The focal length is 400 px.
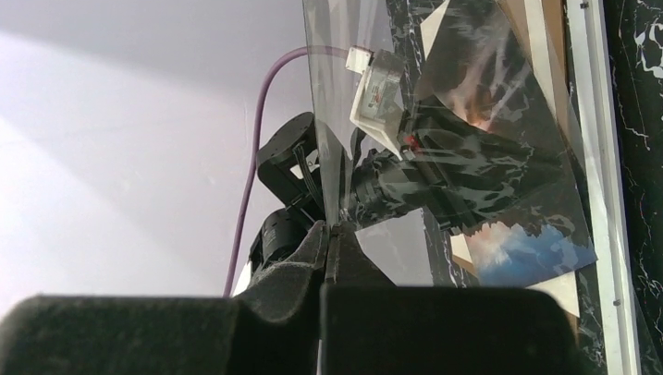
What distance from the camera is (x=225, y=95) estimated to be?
32.13 inches

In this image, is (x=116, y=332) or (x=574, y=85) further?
(x=574, y=85)

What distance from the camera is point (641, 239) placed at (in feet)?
1.041

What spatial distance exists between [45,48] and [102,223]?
0.346m

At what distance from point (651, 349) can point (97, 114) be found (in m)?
0.901

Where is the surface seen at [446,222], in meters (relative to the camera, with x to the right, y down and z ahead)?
(0.098, 0.029, 0.336)

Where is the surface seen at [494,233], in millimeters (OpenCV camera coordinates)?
(228, 64, 550)

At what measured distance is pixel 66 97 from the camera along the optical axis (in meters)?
0.780

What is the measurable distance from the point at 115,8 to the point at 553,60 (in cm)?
78.6

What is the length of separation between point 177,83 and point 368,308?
0.858 m

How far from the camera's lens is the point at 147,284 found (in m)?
0.807

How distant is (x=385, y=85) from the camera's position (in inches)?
11.48

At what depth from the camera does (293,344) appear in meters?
0.051

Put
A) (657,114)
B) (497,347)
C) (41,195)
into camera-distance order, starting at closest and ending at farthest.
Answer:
(497,347), (657,114), (41,195)

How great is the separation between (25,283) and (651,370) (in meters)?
0.963

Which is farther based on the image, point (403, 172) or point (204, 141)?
point (204, 141)

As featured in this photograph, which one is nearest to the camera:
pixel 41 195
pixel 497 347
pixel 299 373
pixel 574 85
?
pixel 497 347

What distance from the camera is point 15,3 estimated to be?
2.495 ft

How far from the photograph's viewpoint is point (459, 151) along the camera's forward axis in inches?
11.95

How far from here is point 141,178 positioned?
0.802 m

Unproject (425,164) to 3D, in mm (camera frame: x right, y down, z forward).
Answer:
(74, -18, 310)

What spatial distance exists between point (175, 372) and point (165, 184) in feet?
2.752

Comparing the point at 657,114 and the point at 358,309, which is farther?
the point at 657,114
